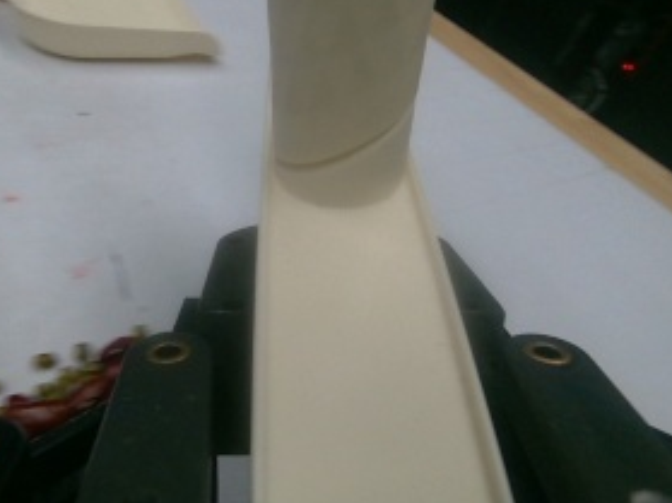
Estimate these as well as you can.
* **range the spot at pixel 574,1 to the spot at pixel 485,128 (centimeters):** 144.0
* **measured depth of the spot at pixel 574,1 (centimeters):** 149.7
* **farther of the spot at pixel 502,364 and the spot at pixel 610,18:** spot at pixel 610,18
